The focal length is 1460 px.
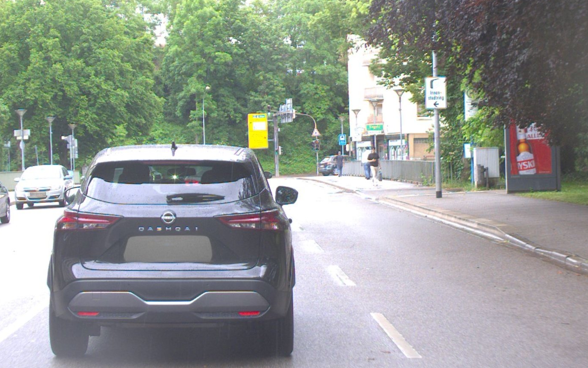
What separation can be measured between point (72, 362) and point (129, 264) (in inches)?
29.9

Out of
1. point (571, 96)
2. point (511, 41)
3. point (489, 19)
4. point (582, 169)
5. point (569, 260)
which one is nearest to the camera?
point (569, 260)

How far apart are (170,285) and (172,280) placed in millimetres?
36

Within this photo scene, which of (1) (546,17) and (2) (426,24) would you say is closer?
(1) (546,17)

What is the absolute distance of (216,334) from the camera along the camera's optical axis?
10.1m

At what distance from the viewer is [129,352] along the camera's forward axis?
390 inches

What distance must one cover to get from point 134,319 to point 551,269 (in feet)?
34.6

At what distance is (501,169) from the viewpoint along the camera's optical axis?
46804mm

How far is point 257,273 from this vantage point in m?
9.95

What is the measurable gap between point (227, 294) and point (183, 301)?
0.31m

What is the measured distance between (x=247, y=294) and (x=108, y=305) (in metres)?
0.95

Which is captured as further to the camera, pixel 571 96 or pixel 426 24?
pixel 571 96

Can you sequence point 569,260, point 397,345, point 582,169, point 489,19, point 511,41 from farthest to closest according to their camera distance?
point 582,169 > point 511,41 > point 489,19 > point 569,260 > point 397,345

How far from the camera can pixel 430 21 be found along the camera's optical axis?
3460 cm

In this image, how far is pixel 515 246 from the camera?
23422 millimetres

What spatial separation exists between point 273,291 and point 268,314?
159 mm

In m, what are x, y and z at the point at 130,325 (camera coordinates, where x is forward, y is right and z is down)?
(10.00, -1.13, 0.97)

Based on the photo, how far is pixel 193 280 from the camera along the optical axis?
10.0 m

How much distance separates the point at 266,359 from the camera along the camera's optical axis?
402 inches

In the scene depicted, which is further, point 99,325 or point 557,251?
point 557,251

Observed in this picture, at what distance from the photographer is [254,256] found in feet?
32.7

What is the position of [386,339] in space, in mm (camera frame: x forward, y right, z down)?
(12041, 760, 1272)

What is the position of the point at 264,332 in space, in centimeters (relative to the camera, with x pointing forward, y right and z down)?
(1018, -21, 103)
